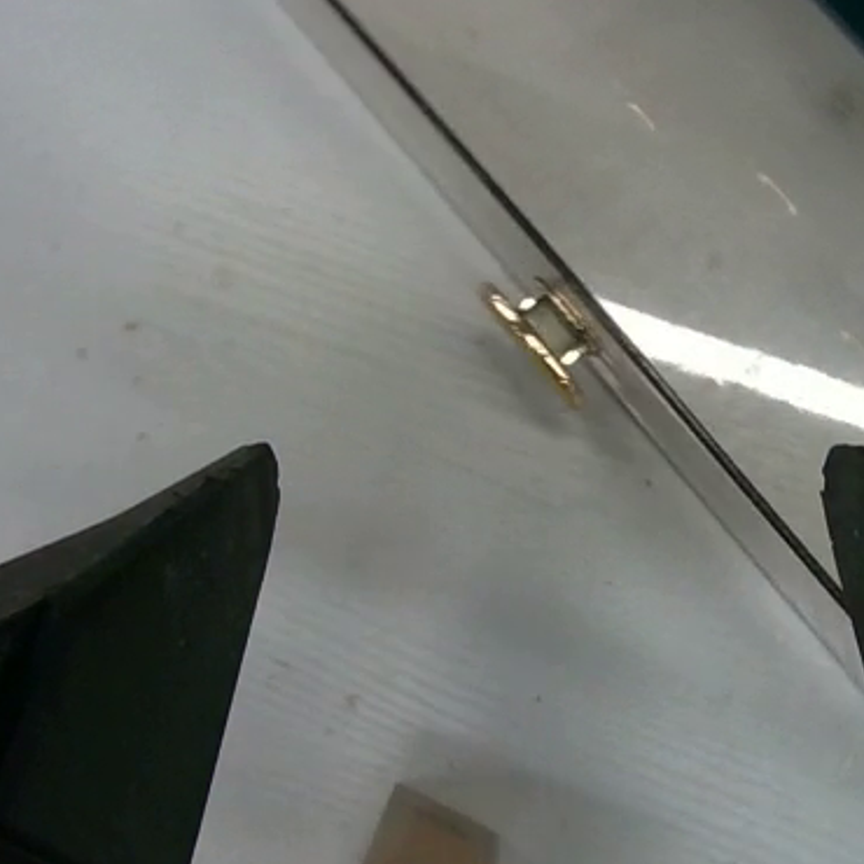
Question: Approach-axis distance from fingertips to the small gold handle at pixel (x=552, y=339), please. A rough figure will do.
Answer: 3 in.

